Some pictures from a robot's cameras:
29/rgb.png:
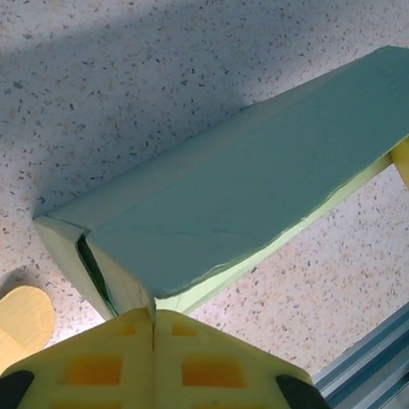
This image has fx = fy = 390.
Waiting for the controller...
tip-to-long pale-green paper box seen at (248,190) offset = right by 2.8cm, up by 2.0cm and forward by 3.5cm
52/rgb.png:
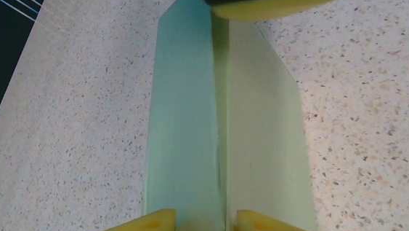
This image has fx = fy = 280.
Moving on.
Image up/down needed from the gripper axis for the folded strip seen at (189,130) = up
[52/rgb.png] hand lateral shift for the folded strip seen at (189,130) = left by 0.7cm
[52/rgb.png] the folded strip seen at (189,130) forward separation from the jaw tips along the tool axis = 2.2cm
